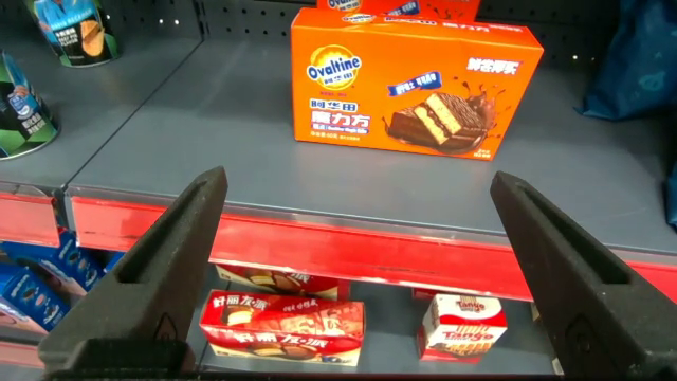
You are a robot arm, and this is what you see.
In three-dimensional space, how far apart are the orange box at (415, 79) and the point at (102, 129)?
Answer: 28.9 cm
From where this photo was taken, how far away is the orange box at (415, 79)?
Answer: 26.9 cm
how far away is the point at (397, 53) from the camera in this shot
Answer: 25.8 cm
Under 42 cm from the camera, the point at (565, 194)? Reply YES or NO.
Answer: YES
